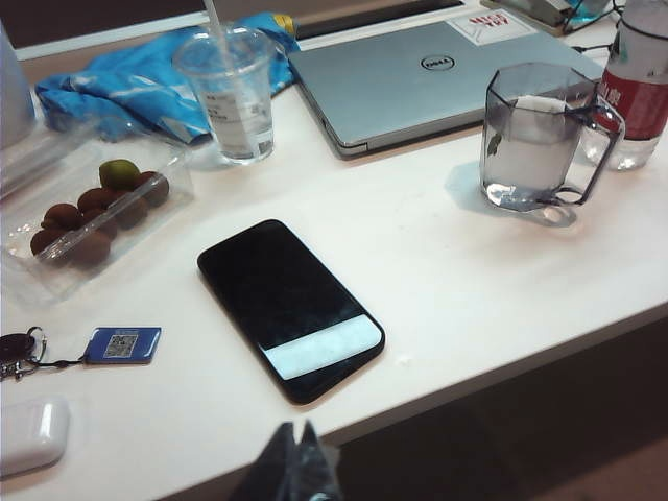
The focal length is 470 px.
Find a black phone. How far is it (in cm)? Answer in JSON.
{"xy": [307, 328], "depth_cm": 34.2}
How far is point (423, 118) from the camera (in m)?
0.498
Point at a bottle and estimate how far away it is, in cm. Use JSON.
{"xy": [634, 82], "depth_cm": 39.6}
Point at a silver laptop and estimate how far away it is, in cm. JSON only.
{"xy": [388, 89], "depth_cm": 54.5}
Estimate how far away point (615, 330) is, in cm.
34.7
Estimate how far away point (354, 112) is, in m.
0.515
